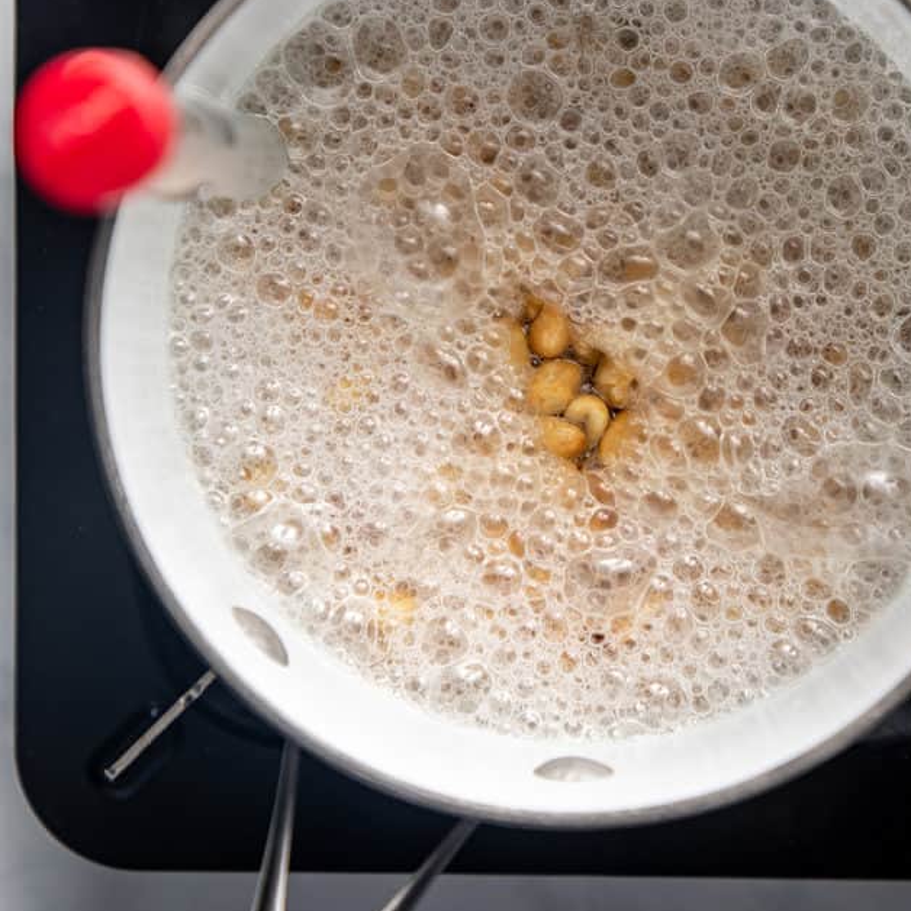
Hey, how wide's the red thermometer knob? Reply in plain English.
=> About 25 millimeters.
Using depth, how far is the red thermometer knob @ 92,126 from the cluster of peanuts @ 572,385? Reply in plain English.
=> About 154 millimeters, straight-line.
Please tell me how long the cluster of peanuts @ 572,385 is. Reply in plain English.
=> About 37 millimeters.
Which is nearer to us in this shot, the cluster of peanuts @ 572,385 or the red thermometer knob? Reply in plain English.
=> It's the red thermometer knob.
